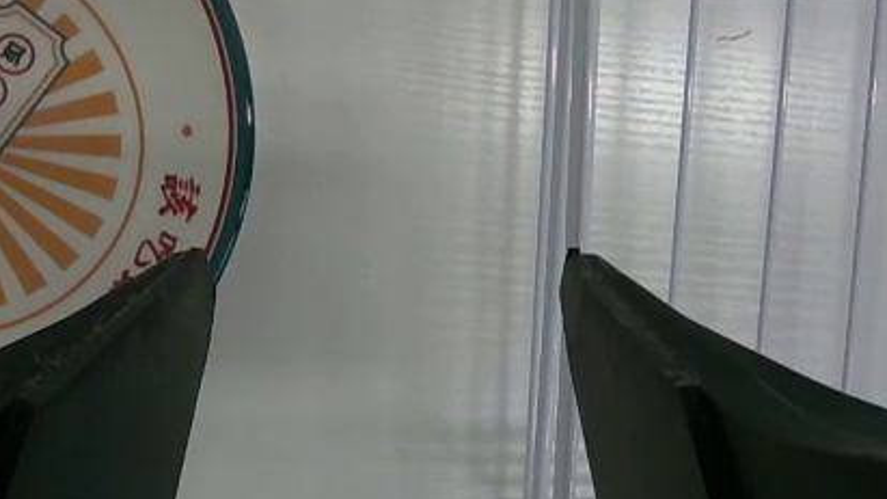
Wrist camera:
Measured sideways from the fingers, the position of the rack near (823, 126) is 14.6 cm to the right.
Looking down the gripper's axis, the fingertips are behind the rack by 11.3 cm.
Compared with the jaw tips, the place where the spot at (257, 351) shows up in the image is lower.
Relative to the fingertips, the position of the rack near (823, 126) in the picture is higher.
